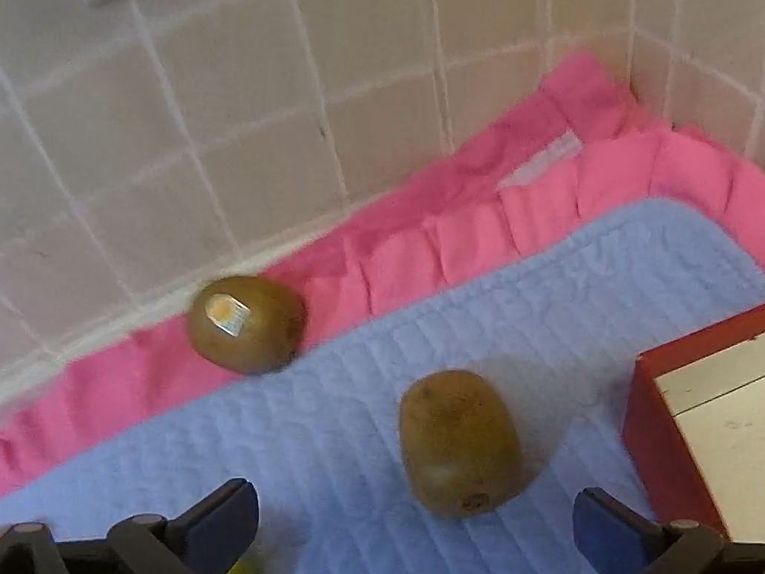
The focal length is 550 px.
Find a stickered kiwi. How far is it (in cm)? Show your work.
Pixel: (244, 324)
Endpoints: (229, 369), (261, 277)
Apparent size = √((261 − 229)² + (369 − 277)²) = 97 px
Physical size ≈ 5.3 cm
Depth = focal length × physical size / apparent size = 550 × 5.3 / 97 = 30.1 cm
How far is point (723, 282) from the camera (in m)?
0.267
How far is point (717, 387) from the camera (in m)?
0.232
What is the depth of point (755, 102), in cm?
24.8
